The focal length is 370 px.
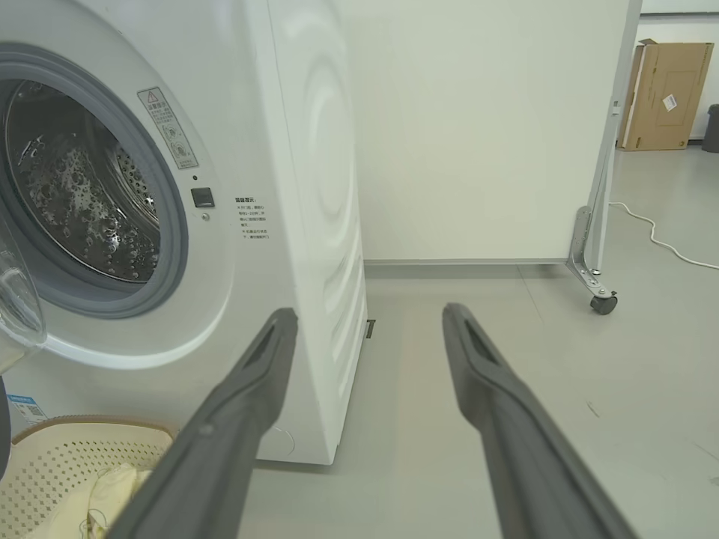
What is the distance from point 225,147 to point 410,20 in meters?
0.683

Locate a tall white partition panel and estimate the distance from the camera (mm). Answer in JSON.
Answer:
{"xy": [477, 126], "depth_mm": 911}

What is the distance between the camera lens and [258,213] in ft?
1.263

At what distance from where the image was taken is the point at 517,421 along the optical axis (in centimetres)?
7.6

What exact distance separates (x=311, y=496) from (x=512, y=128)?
2.923 feet

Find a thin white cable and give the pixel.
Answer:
(678,254)

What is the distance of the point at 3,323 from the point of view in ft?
1.082

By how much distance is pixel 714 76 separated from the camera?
2425 mm

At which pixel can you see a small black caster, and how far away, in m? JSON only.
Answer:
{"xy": [603, 304], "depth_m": 0.903}

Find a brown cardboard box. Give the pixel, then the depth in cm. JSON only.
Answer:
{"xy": [668, 94], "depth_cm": 236.6}

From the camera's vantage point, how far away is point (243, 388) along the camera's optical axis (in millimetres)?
82

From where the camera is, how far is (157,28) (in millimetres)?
315

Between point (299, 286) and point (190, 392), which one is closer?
point (299, 286)

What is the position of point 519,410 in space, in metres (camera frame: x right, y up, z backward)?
(0.034, -0.030, -0.078)

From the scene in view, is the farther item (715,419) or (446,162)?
(446,162)

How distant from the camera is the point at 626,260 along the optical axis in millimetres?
1160

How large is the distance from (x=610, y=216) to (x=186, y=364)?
5.329 feet

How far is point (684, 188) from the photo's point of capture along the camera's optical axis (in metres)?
1.739

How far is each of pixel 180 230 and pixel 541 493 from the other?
442 mm

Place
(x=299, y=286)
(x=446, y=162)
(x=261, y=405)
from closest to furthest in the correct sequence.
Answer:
1. (x=261, y=405)
2. (x=299, y=286)
3. (x=446, y=162)

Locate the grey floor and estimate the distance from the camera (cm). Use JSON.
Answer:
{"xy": [642, 420], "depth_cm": 63.6}

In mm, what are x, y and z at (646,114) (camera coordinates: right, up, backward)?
(1933, 1048, -2417)
